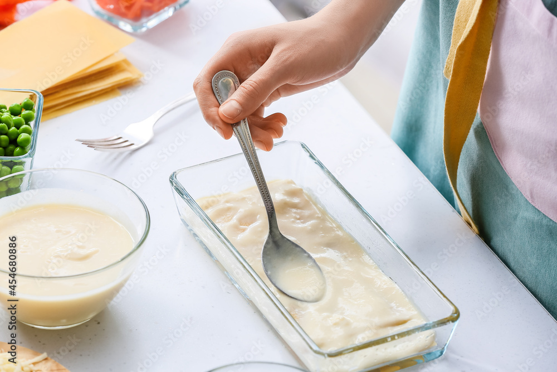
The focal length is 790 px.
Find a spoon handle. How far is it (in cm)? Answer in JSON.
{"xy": [245, 140], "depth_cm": 60.4}
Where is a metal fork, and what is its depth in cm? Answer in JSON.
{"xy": [136, 131], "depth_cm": 71.8}
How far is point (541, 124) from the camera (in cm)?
56.6
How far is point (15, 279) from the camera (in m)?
0.492
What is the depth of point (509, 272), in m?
0.616
